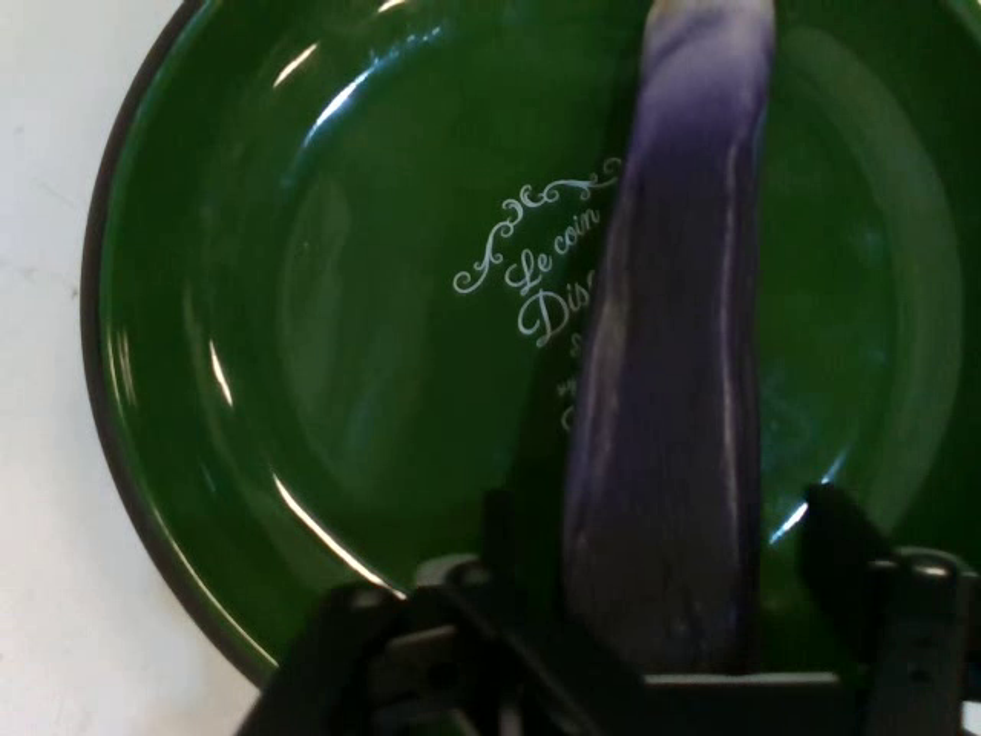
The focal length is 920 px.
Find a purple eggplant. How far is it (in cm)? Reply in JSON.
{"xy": [662, 483], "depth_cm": 18.0}
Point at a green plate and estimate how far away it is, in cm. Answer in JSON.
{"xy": [331, 321], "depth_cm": 23.2}
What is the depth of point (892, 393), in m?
0.222
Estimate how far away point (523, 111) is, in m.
0.237
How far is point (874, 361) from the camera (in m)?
0.223
